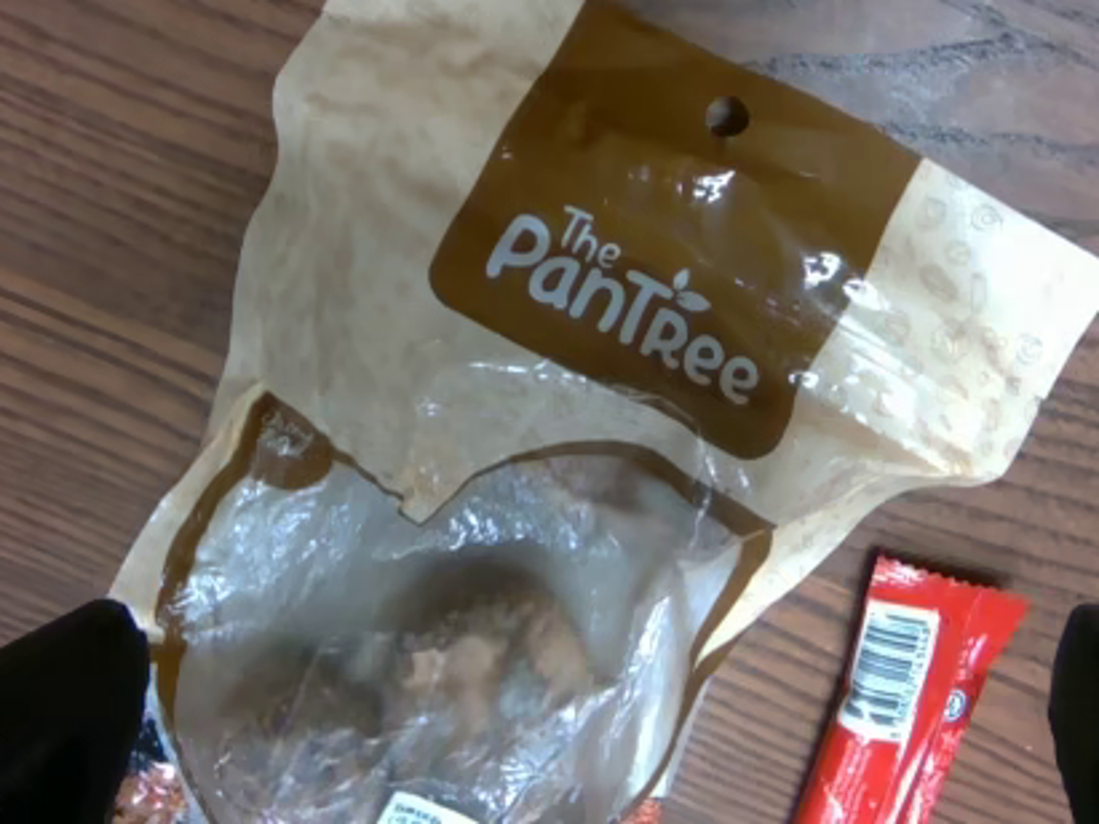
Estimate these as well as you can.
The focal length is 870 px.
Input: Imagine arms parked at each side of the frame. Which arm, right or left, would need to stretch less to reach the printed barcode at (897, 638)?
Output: Right
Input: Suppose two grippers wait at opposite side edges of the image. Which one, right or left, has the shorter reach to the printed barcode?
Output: Right
